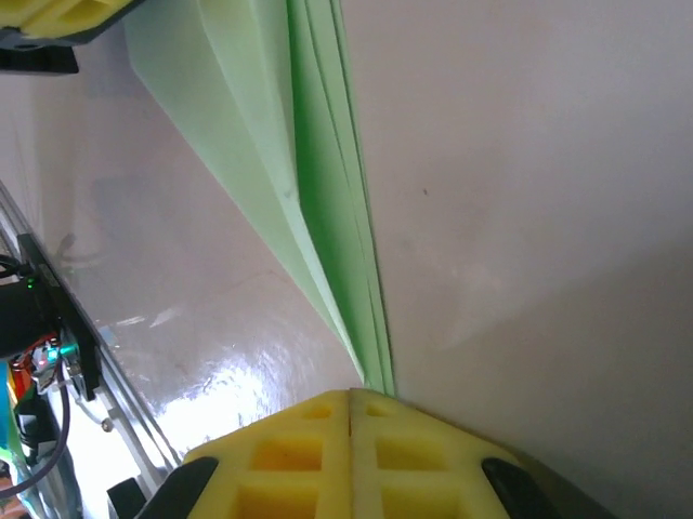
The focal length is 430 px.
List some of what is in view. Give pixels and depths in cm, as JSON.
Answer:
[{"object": "folded layers", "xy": [325, 195], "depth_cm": 9.0}]

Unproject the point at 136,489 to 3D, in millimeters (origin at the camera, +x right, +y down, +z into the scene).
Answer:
(-143, 158, 290)

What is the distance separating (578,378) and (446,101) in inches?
1.80

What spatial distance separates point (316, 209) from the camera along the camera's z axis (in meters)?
0.092

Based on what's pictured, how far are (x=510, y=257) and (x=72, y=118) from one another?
0.782 feet

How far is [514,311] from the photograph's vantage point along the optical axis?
0.065 m

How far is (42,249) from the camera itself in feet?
1.267

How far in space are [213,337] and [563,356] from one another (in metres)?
0.119

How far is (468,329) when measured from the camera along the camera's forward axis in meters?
0.072

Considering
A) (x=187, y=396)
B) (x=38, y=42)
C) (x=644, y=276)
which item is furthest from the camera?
(x=187, y=396)

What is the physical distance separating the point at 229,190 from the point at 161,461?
202 mm

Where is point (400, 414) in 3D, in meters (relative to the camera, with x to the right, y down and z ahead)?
(0.010, 0.029, 0.078)

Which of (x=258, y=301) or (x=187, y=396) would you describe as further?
(x=187, y=396)

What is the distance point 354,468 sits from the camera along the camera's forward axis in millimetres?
61

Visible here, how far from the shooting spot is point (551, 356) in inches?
2.47

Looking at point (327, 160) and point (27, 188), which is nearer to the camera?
point (327, 160)

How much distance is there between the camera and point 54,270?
0.366 meters

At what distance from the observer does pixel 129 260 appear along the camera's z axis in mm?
202
